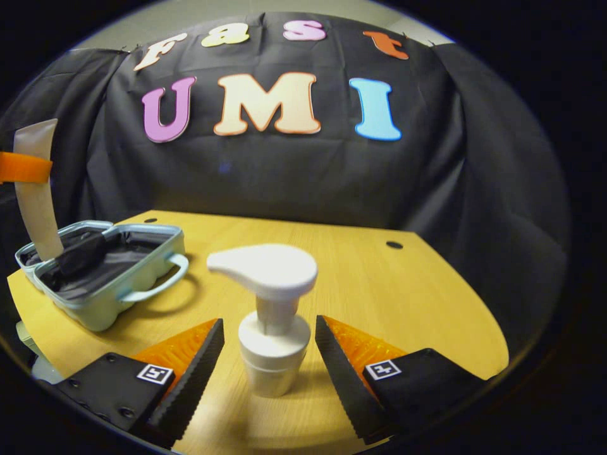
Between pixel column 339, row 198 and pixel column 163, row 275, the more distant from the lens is pixel column 339, row 198.
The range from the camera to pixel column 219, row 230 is 62 centimetres.
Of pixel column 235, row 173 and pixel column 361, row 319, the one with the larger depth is pixel column 235, row 173.
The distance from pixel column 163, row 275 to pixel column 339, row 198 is 64 centimetres.
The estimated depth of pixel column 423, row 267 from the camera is 49 centimetres.
